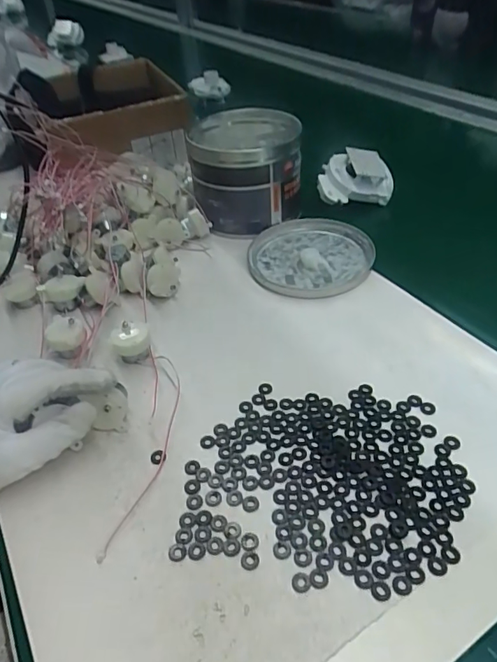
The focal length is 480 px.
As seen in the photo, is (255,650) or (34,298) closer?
(255,650)

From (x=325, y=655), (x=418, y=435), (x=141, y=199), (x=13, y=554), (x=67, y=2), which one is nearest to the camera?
(x=325, y=655)

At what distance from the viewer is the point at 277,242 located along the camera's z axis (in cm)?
53.1

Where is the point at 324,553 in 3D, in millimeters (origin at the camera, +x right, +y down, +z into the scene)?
(44, 131, 284)

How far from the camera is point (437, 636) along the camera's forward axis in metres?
0.248

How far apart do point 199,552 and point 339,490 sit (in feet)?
0.317

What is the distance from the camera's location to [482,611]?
10.08 inches

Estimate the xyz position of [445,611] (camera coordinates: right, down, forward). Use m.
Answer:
(0.105, 0.150, 0.257)

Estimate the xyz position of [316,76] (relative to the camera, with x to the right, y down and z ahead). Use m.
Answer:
(0.147, -0.550, 1.039)

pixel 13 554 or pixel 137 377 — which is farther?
pixel 137 377

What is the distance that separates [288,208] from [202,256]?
0.369 ft

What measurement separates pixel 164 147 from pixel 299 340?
0.373 meters

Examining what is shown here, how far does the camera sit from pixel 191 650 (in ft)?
0.820

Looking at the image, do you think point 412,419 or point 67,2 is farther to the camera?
point 67,2

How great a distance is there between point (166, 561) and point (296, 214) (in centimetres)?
39.6

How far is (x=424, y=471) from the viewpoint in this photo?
0.319 metres

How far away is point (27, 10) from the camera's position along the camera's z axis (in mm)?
1777

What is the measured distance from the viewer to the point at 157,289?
458mm

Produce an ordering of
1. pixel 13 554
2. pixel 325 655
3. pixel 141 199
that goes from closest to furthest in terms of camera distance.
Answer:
pixel 325 655 → pixel 13 554 → pixel 141 199

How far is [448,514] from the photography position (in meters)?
0.297

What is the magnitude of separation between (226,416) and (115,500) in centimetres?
9.6

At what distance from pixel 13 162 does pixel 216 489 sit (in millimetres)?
619

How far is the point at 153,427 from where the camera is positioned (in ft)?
1.169
